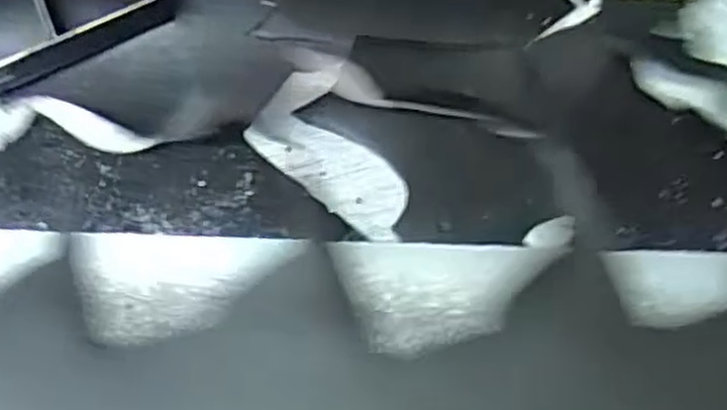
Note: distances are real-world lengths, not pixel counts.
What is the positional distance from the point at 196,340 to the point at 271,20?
6.49 inches

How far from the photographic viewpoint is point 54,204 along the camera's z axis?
0.357 metres

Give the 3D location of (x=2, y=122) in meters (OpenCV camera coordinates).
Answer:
(-0.178, -0.041, 0.363)

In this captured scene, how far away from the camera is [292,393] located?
12.11 inches

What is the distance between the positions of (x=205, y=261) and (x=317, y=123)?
0.316ft

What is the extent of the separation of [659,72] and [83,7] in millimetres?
287

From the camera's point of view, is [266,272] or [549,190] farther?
[549,190]

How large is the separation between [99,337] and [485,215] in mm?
183

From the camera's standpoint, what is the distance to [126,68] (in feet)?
1.229

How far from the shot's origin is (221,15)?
1.246 feet

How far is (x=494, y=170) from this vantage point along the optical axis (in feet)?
1.194

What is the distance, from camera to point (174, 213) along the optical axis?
0.362 metres

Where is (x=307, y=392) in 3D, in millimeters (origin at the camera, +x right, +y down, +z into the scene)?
(-23, 76, 308)

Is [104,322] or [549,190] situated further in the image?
[549,190]

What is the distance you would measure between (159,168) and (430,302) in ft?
0.485

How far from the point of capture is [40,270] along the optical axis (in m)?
0.310

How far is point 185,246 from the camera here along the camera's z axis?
1.052 ft

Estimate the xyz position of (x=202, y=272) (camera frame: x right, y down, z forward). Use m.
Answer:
(-0.068, 0.028, 0.318)

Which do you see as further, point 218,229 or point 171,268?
point 218,229

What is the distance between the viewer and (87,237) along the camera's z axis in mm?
316

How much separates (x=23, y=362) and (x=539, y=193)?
0.238m
